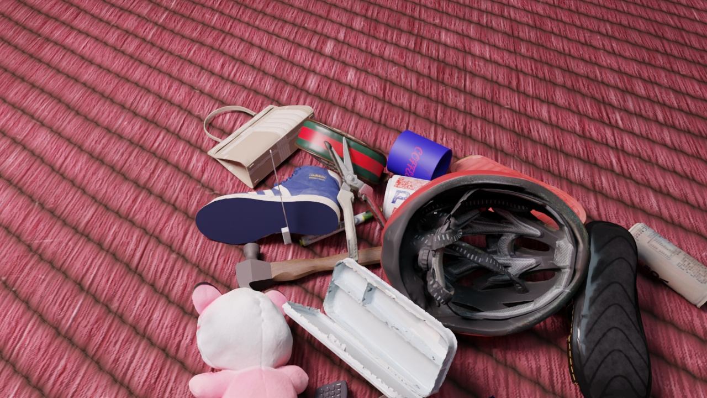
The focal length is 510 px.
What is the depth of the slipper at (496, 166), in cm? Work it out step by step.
Opposite edges: (464, 157), (584, 223)
True span across the view: about 22.3 cm
Span in pixels = sqrt((584 - 464)^2 + (223 - 157)^2) = 137 px
Distance from the camera = focal length * true span / span in pixels = 510 * 22.3 / 137 = 83.0 cm
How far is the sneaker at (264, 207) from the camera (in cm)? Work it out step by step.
Opposite edges: (196, 214), (337, 197)
True span across the view: about 22.7 cm
Span in pixels = sqrt((337 - 196)^2 + (214 - 197)^2) = 142 px
Distance from the camera = focal length * true span / span in pixels = 510 * 22.7 / 142 = 81.5 cm
